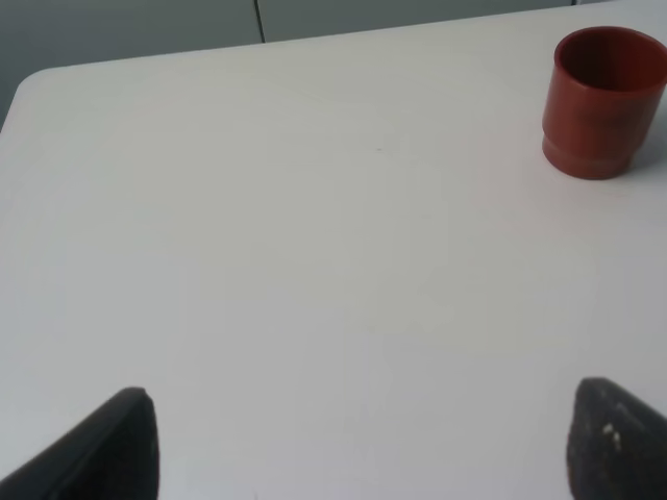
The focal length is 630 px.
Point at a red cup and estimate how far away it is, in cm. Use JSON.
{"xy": [604, 98], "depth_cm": 43.6}
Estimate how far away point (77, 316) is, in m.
0.451
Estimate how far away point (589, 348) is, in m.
0.408
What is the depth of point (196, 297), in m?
0.453
